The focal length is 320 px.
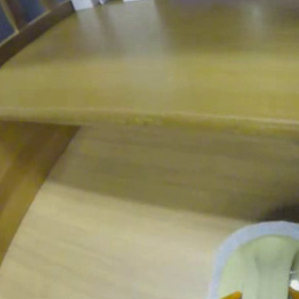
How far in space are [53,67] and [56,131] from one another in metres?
0.128

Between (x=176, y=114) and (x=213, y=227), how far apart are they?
132 mm

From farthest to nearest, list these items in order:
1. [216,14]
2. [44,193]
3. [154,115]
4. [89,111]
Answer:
[44,193] > [216,14] > [89,111] > [154,115]

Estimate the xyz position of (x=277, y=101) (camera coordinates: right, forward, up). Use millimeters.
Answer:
(51, 122, 23)

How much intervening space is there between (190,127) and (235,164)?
14.7 centimetres

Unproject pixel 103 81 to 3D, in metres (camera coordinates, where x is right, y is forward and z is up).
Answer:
(-0.028, 0.181, 0.043)

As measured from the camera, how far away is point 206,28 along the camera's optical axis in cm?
19.4

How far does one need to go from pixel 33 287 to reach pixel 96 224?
91 mm

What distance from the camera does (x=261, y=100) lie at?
0.126m

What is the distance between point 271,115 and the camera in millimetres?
119

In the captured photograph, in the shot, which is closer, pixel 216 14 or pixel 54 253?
pixel 216 14

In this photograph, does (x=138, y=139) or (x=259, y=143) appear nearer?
(x=259, y=143)

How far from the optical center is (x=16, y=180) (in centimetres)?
29.8

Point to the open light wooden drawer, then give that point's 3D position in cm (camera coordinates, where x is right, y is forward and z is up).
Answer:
(98, 251), at (-4.7, 25.4, -9.2)

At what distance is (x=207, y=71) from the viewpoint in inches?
6.01

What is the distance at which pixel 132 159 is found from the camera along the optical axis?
12.49 inches

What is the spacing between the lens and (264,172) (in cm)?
25.7

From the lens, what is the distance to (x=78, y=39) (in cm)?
25.6
